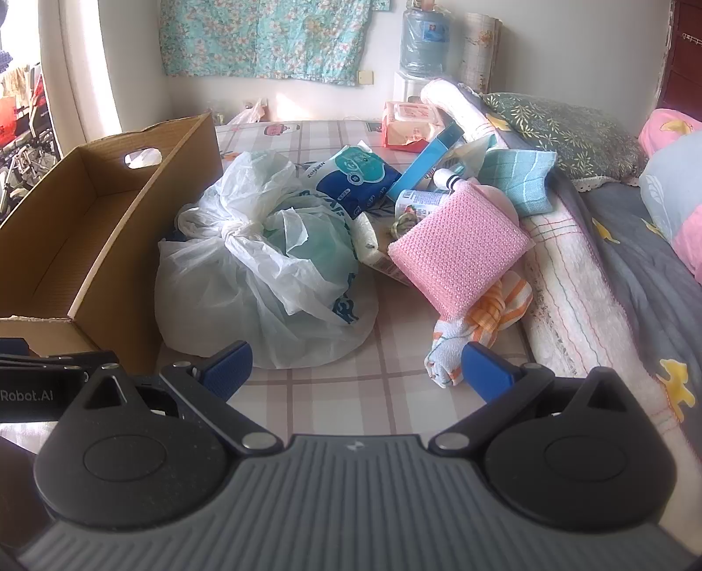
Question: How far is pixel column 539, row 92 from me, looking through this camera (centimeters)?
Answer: Depth: 171.5 centimeters.

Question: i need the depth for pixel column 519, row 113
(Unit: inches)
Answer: Close to 20.0 inches.

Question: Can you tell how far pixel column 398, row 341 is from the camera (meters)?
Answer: 0.294 meters from the camera.

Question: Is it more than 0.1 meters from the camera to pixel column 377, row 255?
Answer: yes

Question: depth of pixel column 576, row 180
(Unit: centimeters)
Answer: The depth is 43.8 centimeters.

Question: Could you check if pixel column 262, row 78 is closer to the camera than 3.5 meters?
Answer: yes

